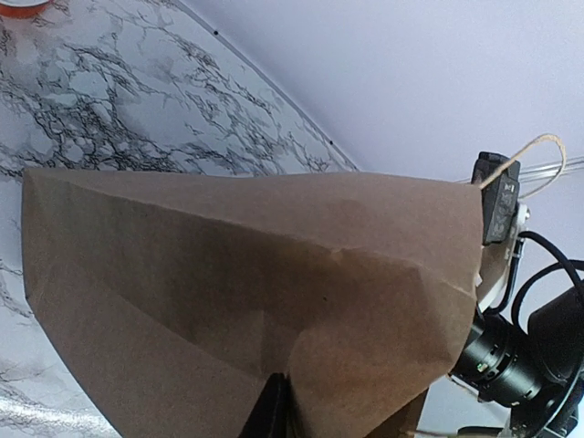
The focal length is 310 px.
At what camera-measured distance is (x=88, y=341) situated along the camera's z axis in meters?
0.144

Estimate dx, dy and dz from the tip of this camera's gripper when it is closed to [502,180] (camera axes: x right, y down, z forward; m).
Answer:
(0.111, -0.078, 0.049)

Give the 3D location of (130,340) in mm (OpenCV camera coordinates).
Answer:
(-81, 56, 128)

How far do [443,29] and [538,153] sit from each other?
19.70 inches

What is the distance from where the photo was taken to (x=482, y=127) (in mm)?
650

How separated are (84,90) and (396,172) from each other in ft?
2.691

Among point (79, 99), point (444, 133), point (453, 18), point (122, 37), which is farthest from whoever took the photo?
point (444, 133)

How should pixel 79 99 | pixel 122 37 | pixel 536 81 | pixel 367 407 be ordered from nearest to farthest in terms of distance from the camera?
pixel 367 407
pixel 79 99
pixel 122 37
pixel 536 81

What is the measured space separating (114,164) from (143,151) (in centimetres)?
4.8

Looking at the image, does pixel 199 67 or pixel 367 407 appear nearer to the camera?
pixel 367 407

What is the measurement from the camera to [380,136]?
0.755 meters

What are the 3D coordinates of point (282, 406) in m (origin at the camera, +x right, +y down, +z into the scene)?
(-0.004, 0.050, 0.074)

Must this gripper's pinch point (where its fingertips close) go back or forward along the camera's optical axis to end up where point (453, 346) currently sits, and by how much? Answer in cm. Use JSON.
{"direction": "back", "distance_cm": 3.1}

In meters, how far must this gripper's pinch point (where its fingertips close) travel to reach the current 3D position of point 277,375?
0.011

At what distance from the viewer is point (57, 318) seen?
0.167m

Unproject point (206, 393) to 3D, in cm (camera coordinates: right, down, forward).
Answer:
(-3.5, 6.4, 10.2)

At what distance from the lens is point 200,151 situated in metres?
0.441

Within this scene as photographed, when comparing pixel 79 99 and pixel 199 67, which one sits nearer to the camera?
pixel 79 99

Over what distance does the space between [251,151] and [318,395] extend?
49.7cm

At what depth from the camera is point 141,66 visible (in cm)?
36.9

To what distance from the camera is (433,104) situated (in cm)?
62.2

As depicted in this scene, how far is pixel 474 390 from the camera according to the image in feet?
0.590

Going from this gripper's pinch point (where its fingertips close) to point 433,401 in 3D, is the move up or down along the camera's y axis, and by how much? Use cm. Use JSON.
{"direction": "down", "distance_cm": 42.5}

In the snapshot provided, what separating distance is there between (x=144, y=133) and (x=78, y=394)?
0.335 m

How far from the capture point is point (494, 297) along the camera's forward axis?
0.505 feet

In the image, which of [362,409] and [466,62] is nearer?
[362,409]

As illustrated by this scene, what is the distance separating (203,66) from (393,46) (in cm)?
35.6
